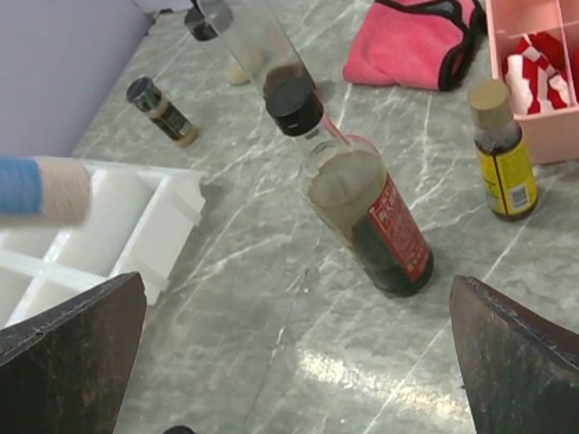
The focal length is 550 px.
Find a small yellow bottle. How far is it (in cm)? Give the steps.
Location: (506, 169)
Endpoints: (479, 156), (525, 144)
Apparent span = √((525 − 479)² + (156 − 144)²) = 48 px
Physical span ≈ 3.5 cm
Distance = focal length × physical span / apparent span = 550 × 3.5 / 48 = 40.1 cm
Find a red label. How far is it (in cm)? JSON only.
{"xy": [390, 213], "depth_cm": 40.5}
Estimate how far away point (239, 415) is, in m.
0.519
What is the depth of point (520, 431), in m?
0.097
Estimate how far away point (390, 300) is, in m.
0.513
